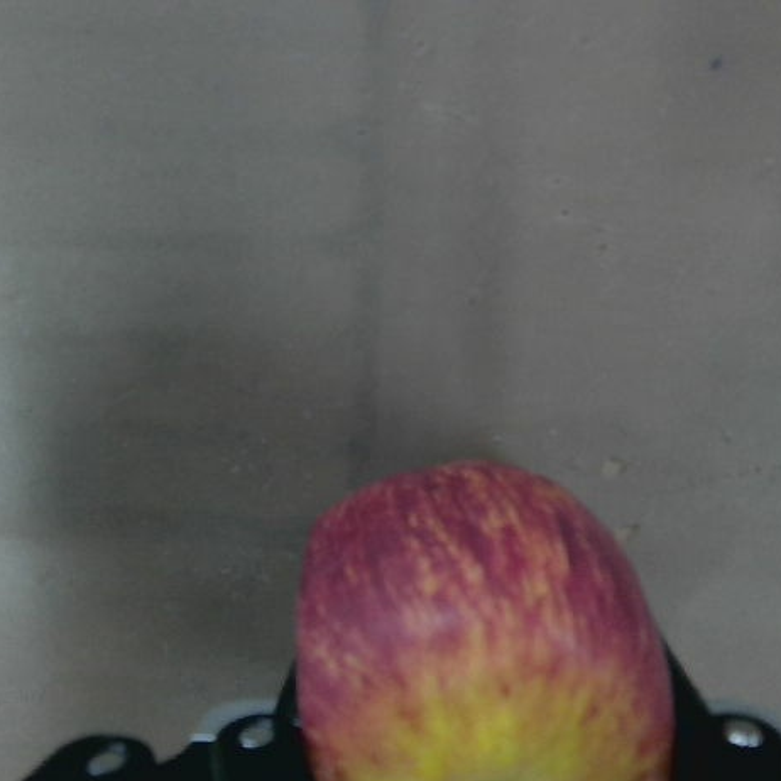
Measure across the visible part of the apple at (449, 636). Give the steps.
Actual size ~ 5.2 cm
Endpoints: (296, 636), (660, 636)
Size in pixels = 660 - 296 = 364 px
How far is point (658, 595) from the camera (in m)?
0.159
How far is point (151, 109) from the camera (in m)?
0.146
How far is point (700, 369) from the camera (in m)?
0.150
